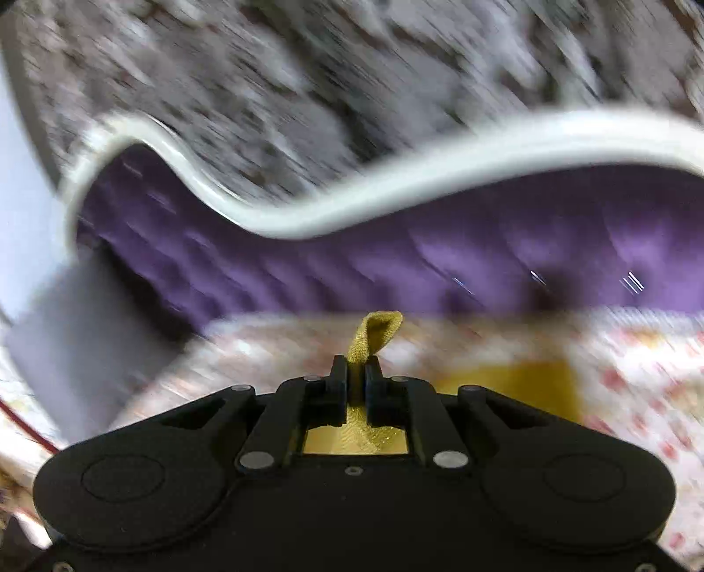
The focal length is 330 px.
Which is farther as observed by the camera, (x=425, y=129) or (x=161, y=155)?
(x=161, y=155)

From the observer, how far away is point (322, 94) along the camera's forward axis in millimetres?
306

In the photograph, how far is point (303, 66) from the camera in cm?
28.4

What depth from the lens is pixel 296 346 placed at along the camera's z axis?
1.399 ft

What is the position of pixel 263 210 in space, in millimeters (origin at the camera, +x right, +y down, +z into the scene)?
(-141, -122, 481)

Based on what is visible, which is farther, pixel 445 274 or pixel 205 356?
pixel 205 356

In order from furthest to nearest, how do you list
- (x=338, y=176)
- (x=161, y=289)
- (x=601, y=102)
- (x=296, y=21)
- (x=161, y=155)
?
(x=161, y=289), (x=161, y=155), (x=338, y=176), (x=296, y=21), (x=601, y=102)

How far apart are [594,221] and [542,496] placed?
0.245 metres

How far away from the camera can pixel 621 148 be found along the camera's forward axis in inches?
6.91

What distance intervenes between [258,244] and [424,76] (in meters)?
0.355

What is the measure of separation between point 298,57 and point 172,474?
36.2cm

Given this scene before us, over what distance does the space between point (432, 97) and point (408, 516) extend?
295 mm

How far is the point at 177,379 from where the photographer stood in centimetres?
50.9

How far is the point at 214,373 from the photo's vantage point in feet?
1.572

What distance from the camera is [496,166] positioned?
25.1cm

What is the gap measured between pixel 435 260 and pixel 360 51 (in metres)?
0.212

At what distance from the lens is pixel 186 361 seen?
0.560 meters

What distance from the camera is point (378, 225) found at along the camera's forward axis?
1.140ft

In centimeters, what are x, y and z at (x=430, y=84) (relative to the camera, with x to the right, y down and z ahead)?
(6.4, -17.5, 23.5)

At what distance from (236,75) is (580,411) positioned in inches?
21.29

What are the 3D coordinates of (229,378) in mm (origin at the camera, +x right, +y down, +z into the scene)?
(-189, 132, 452)

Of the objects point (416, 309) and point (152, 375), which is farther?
point (152, 375)

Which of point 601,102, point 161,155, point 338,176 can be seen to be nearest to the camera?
point 601,102
